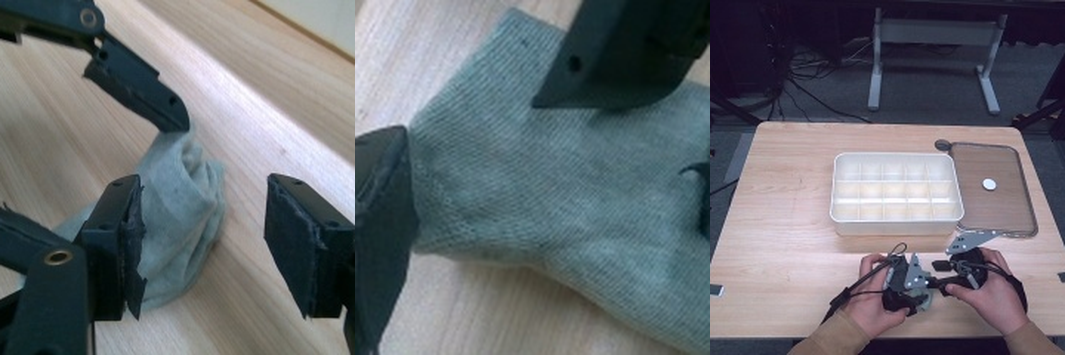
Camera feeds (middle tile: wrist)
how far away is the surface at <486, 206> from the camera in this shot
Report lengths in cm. Approximately 9.8 cm.
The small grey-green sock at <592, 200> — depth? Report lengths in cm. Approximately 10.5 cm.
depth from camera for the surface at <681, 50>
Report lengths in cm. Approximately 9.0 cm.
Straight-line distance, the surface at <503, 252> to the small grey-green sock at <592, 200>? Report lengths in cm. Approximately 2.1 cm.
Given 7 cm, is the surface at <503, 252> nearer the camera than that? No.
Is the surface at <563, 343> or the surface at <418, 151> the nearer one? The surface at <418, 151>.
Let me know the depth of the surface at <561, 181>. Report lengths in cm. Approximately 9.7 cm.
